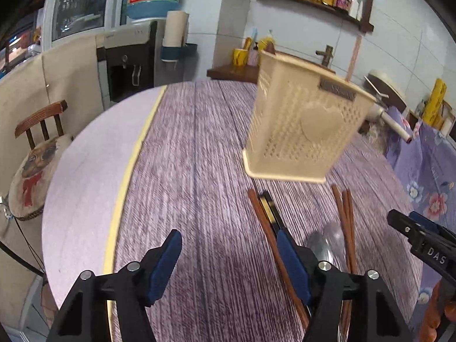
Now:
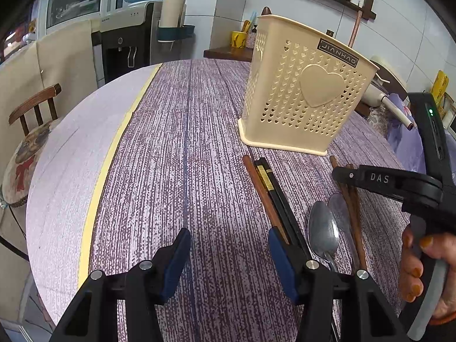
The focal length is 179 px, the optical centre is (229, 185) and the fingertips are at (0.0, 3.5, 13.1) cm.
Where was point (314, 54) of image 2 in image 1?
[314, 93]
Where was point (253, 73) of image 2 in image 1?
[257, 111]
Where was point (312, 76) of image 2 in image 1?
[311, 114]
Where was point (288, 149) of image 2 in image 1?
[289, 179]
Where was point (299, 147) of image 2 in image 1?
[299, 176]
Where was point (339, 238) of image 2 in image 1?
[334, 262]
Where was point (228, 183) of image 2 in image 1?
[235, 216]
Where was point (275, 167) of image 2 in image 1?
[276, 198]
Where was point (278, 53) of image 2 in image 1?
[281, 96]
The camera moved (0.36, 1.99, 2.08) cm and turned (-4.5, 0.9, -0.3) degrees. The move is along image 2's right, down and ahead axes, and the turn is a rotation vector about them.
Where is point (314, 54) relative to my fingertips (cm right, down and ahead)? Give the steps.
Match in image 1: (314, 93)
Lens distortion: too large to triangulate
Estimated depth ≈ 11.7 cm
Right of the camera ≈ 7.8 cm
Down from the camera ≈ -12.0 cm
From the fingertips = (right, down, depth) - fingertips = (7.8, -12.0, 11.7) - (0.0, 3.5, 13.1) = (7.8, -15.5, -1.4) cm
Between the fingers? no
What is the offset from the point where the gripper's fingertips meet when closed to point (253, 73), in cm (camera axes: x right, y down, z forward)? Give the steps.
Match in image 1: (257, 111)
Lens distortion: too large to triangulate
Estimated depth ≈ 16.4 cm
Right of the camera ≈ 2.6 cm
Down from the camera ≈ -12.0 cm
From the fingertips = (right, down, depth) - fingertips = (2.6, -12.0, 16.4) - (0.0, 3.5, 13.1) = (2.6, -15.5, 3.3) cm
Between the fingers? no
